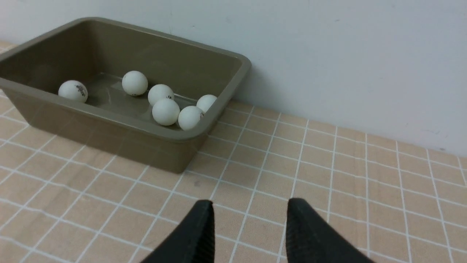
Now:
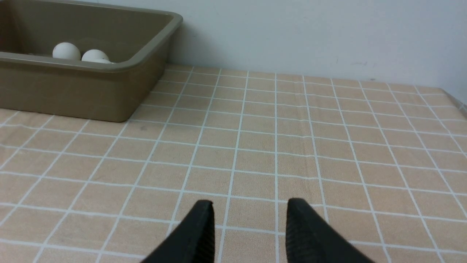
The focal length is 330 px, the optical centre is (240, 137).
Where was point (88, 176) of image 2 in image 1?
[140, 239]
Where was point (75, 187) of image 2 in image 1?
[127, 252]
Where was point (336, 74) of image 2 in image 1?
[403, 138]
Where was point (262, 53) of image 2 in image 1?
[327, 105]
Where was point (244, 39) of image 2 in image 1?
[310, 90]
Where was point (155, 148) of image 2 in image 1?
hidden
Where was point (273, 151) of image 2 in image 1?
hidden
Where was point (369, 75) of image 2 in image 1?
[440, 144]
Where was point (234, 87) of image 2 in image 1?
[291, 140]
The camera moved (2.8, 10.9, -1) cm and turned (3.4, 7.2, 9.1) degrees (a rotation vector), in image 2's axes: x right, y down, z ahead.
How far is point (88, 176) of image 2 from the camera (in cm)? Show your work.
Match in image 1: (140, 239)
Lens distortion: small
Without the rotation = (140, 239) rotated by (-3.4, -7.2, -9.1) degrees = (111, 285)
Shift in y = 285 - 176 = 109 px
Pixels from centre = 285 - 137 = 148 px
Depth = (focal length · move down - pixels from centre · move ahead) / shift = (330 · 10.9 - 148 · (-1)) / 109 = (3597 - (-148)) / 109 = 3745 / 109 = 34.4 cm
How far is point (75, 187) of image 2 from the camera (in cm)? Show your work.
Match in image 1: (127, 252)
Lens distortion: small
Without the rotation = (127, 252) rotated by (-3.4, -7.2, -9.1) degrees = (98, 302)
Shift in y = 302 - 187 = 115 px
Pixels from centre = 302 - 137 = 165 px
Depth = (focal length · move down - pixels from centre · move ahead) / shift = (330 · 10.9 - 165 · (-1)) / 115 = (3597 - (-165)) / 115 = 3762 / 115 = 32.7 cm
